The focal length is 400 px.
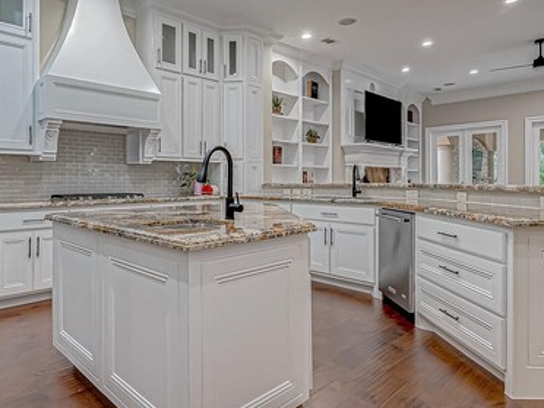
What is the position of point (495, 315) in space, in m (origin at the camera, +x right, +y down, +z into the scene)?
(1.15, 0.58, 2.37)

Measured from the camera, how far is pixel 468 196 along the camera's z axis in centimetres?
305

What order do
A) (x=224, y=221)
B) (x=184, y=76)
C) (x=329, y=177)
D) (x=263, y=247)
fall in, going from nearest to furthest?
(x=263, y=247)
(x=224, y=221)
(x=184, y=76)
(x=329, y=177)

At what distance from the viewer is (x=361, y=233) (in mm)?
3909

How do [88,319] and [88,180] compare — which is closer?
[88,319]

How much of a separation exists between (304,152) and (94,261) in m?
5.23

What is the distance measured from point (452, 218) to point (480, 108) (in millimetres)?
7351

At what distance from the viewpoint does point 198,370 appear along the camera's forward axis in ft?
4.61

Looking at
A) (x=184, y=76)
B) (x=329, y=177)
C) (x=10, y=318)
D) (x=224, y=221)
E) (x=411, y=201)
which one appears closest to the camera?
(x=224, y=221)

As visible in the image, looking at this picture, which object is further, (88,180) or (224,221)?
(88,180)

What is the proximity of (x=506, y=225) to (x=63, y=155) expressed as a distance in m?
3.75

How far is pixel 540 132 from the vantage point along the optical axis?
8.44 metres

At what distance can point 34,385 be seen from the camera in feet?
6.57

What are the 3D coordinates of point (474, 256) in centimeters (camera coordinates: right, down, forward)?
(114, 29, 254)

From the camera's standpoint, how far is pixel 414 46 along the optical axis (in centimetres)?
614

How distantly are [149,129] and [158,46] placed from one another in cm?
101

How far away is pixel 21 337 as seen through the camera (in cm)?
259

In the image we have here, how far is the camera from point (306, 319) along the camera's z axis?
189cm

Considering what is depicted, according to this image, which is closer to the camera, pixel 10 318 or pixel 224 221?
pixel 224 221

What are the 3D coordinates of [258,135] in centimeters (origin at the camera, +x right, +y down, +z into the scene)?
(-22, -92, 525)

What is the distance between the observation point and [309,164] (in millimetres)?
6825

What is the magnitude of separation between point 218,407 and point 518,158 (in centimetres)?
883

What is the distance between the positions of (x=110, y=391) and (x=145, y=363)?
385 millimetres
